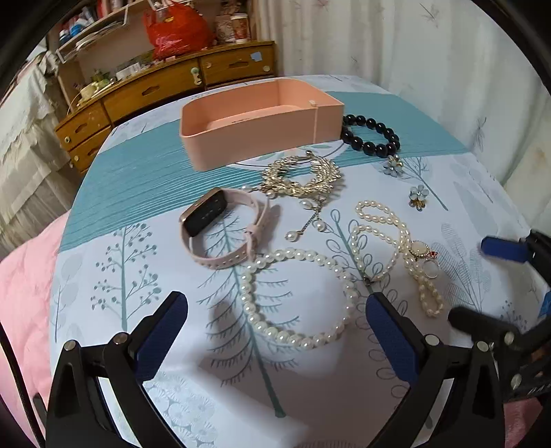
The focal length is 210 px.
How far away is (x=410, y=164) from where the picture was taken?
0.207 meters

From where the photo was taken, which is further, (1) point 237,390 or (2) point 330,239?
(2) point 330,239

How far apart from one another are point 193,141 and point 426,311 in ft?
0.804

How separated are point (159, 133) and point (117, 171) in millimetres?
98

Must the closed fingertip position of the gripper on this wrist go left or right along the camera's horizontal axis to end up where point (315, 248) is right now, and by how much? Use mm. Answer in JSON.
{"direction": "right", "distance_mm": 31}

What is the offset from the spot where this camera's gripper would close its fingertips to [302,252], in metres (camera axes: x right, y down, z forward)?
(0.020, -0.021, 0.022)

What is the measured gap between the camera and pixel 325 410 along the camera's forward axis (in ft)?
0.301

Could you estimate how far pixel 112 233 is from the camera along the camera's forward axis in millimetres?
175

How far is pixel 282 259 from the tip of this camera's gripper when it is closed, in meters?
0.027

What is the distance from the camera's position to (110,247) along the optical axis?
0.165 meters

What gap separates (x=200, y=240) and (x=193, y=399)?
12.1 centimetres

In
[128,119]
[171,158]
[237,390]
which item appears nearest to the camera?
[237,390]

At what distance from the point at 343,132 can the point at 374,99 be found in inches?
8.44

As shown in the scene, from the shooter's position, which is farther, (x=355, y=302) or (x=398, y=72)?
(x=398, y=72)

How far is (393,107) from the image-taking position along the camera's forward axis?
31.1cm

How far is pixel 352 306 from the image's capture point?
0.128m

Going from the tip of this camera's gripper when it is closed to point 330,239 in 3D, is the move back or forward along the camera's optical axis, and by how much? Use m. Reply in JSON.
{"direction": "forward", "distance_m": 0.027}

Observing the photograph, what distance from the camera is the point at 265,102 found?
0.284 m

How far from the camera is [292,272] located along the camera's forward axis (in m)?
0.145

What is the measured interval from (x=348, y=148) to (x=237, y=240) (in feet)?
0.548

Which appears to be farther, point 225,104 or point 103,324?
point 225,104

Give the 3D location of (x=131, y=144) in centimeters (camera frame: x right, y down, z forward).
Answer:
(-24.9, -15.6, 28.3)

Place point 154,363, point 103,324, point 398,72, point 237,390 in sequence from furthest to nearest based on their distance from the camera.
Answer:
1. point 398,72
2. point 103,324
3. point 237,390
4. point 154,363

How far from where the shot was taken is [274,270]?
0.480 feet

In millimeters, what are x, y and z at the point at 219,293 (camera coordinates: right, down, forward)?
(-38, 41, 139)

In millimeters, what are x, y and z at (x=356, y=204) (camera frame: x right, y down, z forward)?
(72, -26, 175)

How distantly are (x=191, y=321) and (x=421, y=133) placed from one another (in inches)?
15.45
